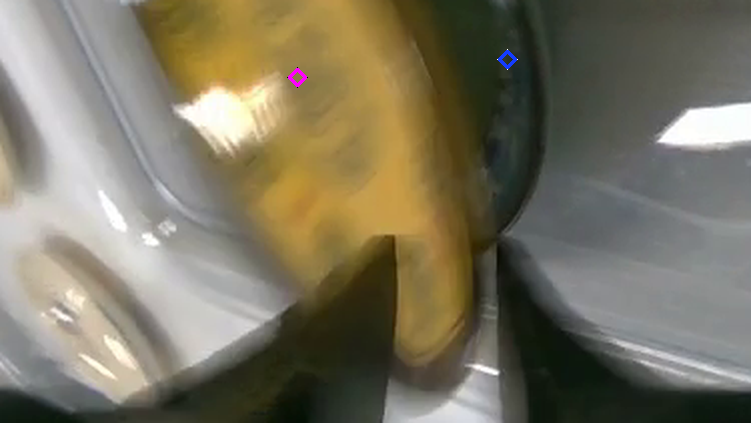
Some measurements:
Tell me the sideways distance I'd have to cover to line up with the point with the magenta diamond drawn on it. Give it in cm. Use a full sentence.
For the fingers to line up with the point with the magenta diamond drawn on it, the hand should shift 3.5 centimeters to the left.
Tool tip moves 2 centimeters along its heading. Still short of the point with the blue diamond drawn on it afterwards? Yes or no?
Yes
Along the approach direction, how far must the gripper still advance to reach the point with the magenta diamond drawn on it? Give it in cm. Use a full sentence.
Projected onto the approach axis, the distance from the fingertips to the point with the magenta diamond drawn on it comes to 4.9 centimeters.
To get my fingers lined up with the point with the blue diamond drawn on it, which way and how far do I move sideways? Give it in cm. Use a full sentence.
The TCP must translate sideways to align with the point with the blue diamond drawn on it, by 1.3 centimeters to the right.
